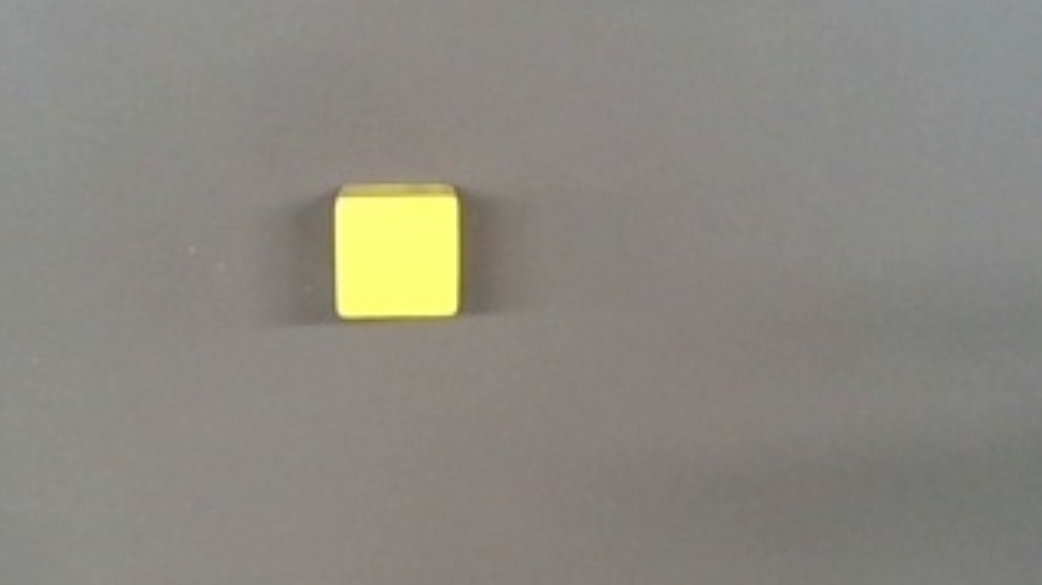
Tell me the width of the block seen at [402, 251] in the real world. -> 0.052 m
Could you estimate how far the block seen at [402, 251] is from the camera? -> 0.515 m
